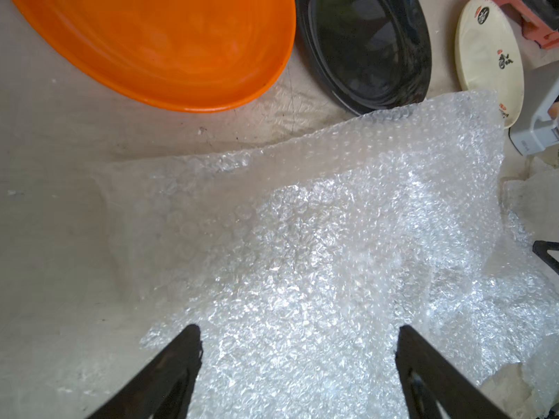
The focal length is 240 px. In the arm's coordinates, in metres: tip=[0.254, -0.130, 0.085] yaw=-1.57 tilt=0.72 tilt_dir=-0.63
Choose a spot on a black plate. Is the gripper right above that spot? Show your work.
Black plate: pixel (367, 41)
Going straight down, the gripper lands at: (249, 295)
Offset right in the image ≈ 0.099 m
Offset up in the image ≈ 0.200 m
Image right, in the arm's axes = (cos(yaw), sin(yaw)) = (cos(-1.57), sin(-1.57)) = (0.001, -1.000)
Image up, in the arm's axes = (-sin(yaw), cos(yaw)) = (1.000, 0.001)
Move = offset right × image right + offset up × image up = 0.099 × (0.001, -1.000) + 0.200 × (1.000, 0.001) = (0.200, -0.099) m
Goal = tip + move = (0.254, -0.130) + (0.200, -0.099) = (0.454, -0.229) m
Length of the move = √(0.200² + (-0.099)²) = 0.223 m
Lined up (within 0.02 m)? 0.223 ≥ 0.02, so no
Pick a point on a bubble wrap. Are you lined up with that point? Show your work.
Bubble wrap: pixel (322, 239)
Going straight down, the gripper lands at: (249, 295)
Offset right in the image ≈ 0.058 m
Offset up in the image ≈ 0.035 m
Image right, in the arm's axes = (cos(yaw), sin(yaw)) = (cos(-1.57), sin(-1.57)) = (0.001, -1.000)
Image up, in the arm's axes = (-sin(yaw), cos(yaw)) = (1.000, 0.001)
Move = offset right × image right + offset up × image up = 0.058 × (0.001, -1.000) + 0.035 × (1.000, 0.001) = (0.035, -0.058) m
Goal = tip + move = (0.254, -0.130) + (0.035, -0.058) = (0.289, -0.188) m
Length of the move = √(0.035² + (-0.058)²) = 0.068 m
Lined up (within 0.02 m)? 0.068 ≥ 0.02, so no
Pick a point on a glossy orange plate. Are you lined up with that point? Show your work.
Glossy orange plate: pixel (192, 56)
Going straight down, the gripper lands at: (249, 295)
Offset right in the image ≈ -0.042 m
Offset up in the image ≈ 0.143 m
Image right, in the arm's axes = (cos(yaw), sin(yaw)) = (cos(-1.57), sin(-1.57)) = (0.001, -1.000)
Image up, in the arm's axes = (-sin(yaw), cos(yaw)) = (1.000, 0.001)
Move = offset right × image right + offset up × image up = -0.042 × (0.001, -1.000) + 0.143 × (1.000, 0.001) = (0.143, 0.042) m
Goal = tip + move = (0.254, -0.130) + (0.143, 0.042) = (0.397, -0.088) m
Length of the move = √(0.143² + 0.042²) = 0.149 m
Lined up (within 0.02 m)? 0.149 ≥ 0.02, so no
